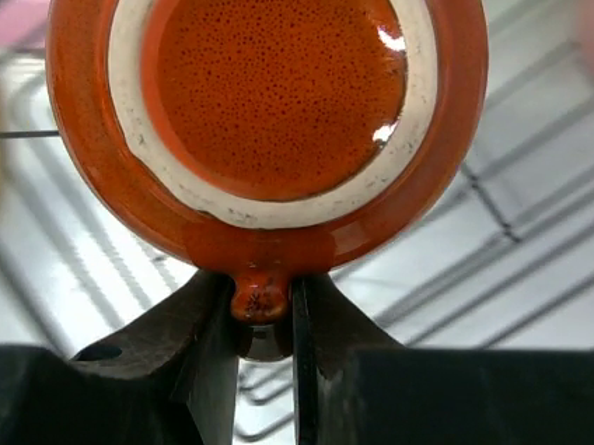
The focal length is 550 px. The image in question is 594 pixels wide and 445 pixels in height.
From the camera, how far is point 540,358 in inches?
1.35

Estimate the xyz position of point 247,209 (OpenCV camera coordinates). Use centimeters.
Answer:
(-0.8, -0.2, 9.3)

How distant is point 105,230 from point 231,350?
0.253 meters

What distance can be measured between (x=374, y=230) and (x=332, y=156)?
0.054 feet

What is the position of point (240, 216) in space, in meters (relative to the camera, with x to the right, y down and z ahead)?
(-0.010, -0.001, 0.094)

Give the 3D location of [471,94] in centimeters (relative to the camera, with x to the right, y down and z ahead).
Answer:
(3.1, -2.3, 9.6)

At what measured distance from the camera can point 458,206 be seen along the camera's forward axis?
1.030 ft

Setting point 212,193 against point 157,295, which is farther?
point 157,295

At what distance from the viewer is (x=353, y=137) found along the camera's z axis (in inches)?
3.60

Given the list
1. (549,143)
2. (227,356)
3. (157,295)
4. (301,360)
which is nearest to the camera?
(301,360)

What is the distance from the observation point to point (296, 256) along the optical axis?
4.09 inches

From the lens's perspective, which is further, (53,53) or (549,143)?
(549,143)

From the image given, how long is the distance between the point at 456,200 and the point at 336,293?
22.6 cm

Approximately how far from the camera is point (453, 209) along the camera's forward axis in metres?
0.314

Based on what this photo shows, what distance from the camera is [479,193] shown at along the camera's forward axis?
31.1 centimetres

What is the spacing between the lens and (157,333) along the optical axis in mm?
84

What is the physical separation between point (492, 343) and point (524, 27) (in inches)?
7.09

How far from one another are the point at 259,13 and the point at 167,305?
0.052 m

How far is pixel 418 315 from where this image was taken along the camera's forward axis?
326 millimetres

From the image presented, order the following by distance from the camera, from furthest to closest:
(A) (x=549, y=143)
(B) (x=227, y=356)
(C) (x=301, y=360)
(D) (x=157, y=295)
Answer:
(D) (x=157, y=295) > (A) (x=549, y=143) > (B) (x=227, y=356) > (C) (x=301, y=360)

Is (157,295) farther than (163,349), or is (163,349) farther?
(157,295)

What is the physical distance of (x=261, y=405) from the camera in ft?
1.126

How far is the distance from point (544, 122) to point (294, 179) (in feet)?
0.835
